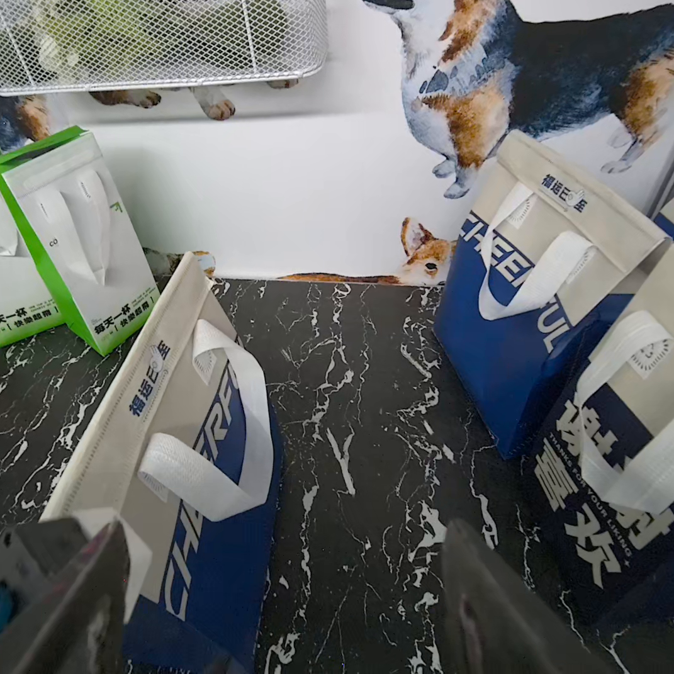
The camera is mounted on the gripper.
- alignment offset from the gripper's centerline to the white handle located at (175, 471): 7 centimetres to the left, 10 centimetres down.
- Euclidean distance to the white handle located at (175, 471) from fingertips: 17 centimetres.
